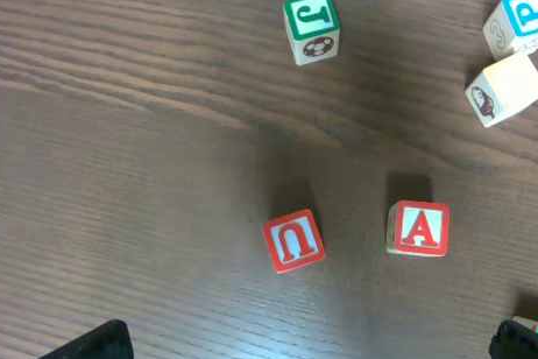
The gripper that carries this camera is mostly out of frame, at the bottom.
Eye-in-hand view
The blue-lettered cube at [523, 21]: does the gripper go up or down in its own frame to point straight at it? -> up
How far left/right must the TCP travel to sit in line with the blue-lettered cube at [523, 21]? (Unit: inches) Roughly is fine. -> 5 in right
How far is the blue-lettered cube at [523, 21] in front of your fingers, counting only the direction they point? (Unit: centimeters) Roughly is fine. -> roughly 19 cm
